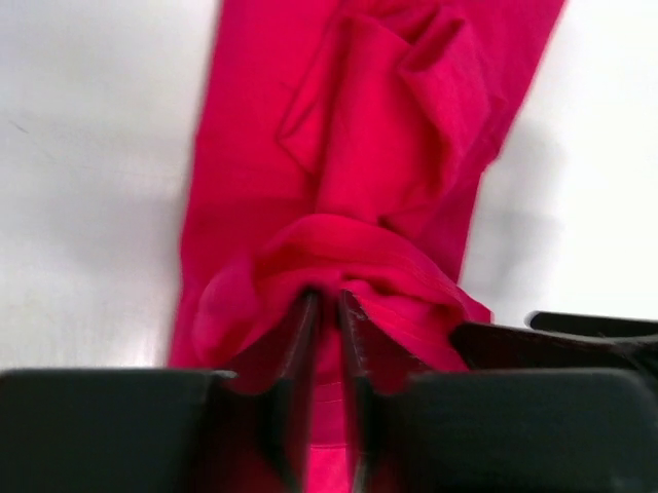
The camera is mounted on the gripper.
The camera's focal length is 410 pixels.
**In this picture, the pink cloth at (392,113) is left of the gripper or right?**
right

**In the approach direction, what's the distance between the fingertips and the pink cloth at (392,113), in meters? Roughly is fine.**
approximately 0.09m

